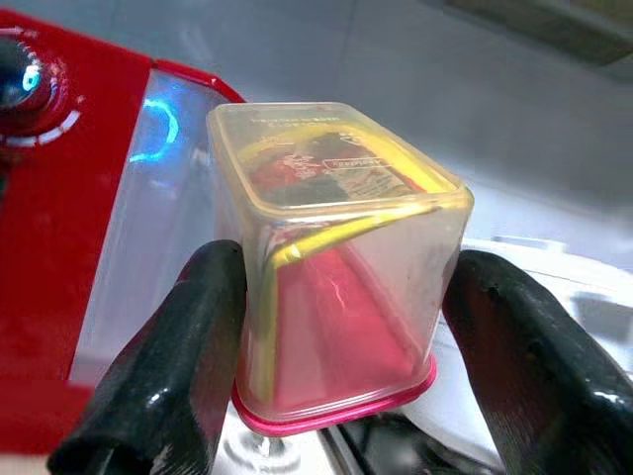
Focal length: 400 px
Camera-to-point x=540, y=370 range? I need it in inches. Answer: 2.5
Hey, which is nearer the camera, point x=44, y=159 or point x=231, y=113? Answer: point x=231, y=113
Is point x=182, y=321 further back in the scene than point x=379, y=366? Answer: no
How much distance lies between point x=379, y=366 and point x=540, y=370, point to point? I need it in inches. Answer: 1.7
